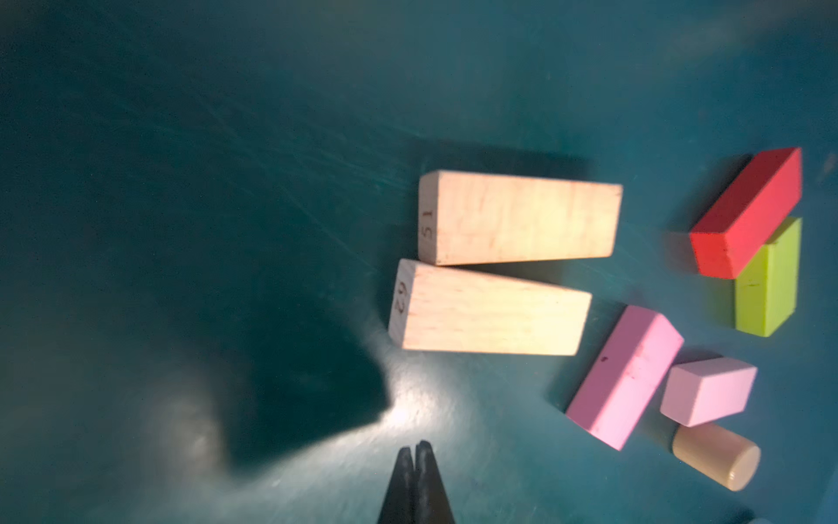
Can the hand, opened 65 mm, get around the short tan wooden cylinder at (716, 455)? (yes/no)

Yes.

Am I right that the long light pink wooden bar at (623, 377) is wider than 18 mm? (yes/no)

Yes.

How long is the long light pink wooden bar at (623, 377), as best you can tell? Answer in millimetres. No need to be exact.

61 mm.

How far off is the matte red wooden bar at (747, 213) from whoever took this picture? Answer in millimetres. No need to be exact.

141 mm.

